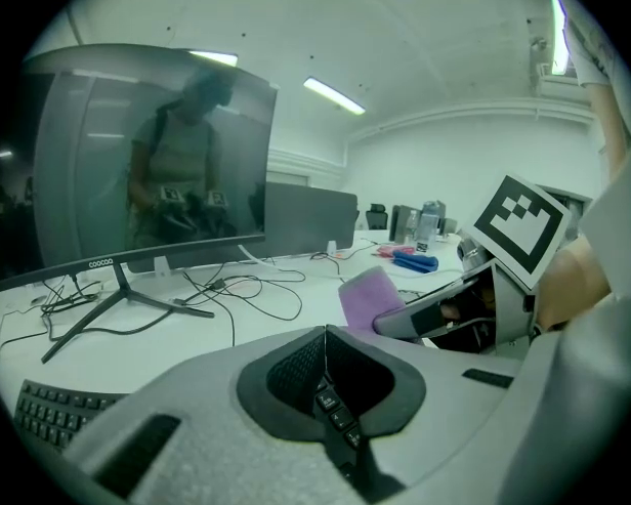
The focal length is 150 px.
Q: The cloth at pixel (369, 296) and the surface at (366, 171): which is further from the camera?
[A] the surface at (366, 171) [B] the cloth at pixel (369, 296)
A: [A]
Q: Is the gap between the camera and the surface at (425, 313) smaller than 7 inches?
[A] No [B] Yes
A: [B]
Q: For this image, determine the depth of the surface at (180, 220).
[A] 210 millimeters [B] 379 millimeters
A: [A]
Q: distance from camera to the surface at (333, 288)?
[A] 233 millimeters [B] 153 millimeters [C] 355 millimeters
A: [C]
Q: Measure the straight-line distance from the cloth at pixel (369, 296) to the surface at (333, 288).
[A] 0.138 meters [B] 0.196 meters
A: [B]
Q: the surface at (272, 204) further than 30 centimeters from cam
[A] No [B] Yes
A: [B]
